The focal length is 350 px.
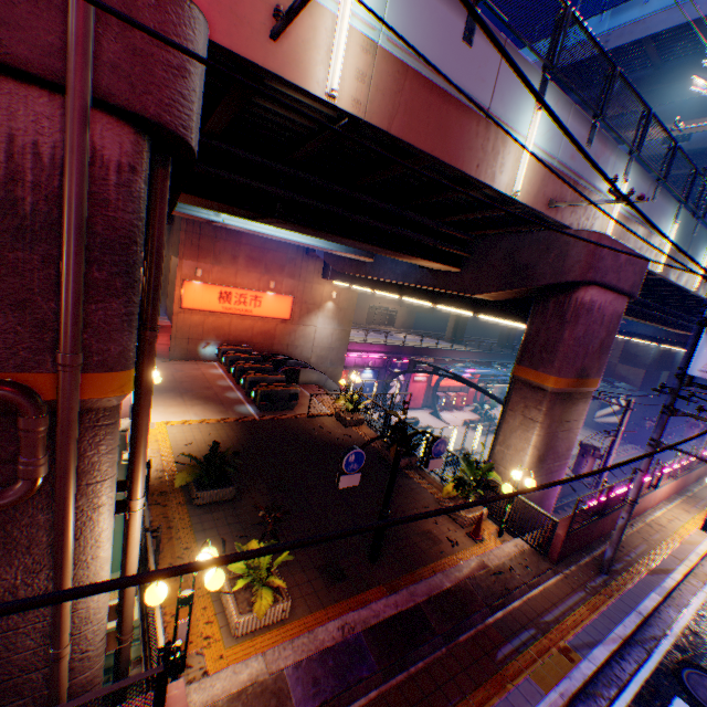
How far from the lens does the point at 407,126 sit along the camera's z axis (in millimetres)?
6348

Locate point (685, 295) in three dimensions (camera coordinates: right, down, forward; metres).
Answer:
(18.34, -3.20, 19.53)

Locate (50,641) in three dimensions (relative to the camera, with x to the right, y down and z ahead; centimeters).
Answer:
(-411, 390, 480)

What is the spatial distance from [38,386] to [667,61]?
37.0 meters

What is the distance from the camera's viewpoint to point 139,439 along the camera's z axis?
5117 millimetres

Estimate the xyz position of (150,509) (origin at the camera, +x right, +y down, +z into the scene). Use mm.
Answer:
(-5121, 3949, 8930)

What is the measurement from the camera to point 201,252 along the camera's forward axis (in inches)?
789

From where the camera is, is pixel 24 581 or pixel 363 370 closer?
pixel 24 581

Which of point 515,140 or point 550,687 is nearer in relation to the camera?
point 515,140

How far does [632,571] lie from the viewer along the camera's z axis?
34.5ft

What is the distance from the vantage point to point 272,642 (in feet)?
20.9

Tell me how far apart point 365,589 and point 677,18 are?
33439 mm

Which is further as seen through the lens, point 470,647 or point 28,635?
point 470,647

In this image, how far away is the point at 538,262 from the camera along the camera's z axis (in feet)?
34.7

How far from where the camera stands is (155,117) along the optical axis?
12.4 feet

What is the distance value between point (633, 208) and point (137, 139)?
537cm

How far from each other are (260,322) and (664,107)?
116ft

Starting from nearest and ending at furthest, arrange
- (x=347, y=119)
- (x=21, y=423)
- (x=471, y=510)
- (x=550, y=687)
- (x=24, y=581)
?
1. (x=21, y=423)
2. (x=24, y=581)
3. (x=347, y=119)
4. (x=550, y=687)
5. (x=471, y=510)

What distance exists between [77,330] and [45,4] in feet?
9.62

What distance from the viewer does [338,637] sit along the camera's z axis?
6.63 metres

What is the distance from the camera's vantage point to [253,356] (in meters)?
20.9

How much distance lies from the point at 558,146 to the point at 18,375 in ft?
37.0

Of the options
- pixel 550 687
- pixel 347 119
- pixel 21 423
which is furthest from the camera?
pixel 550 687
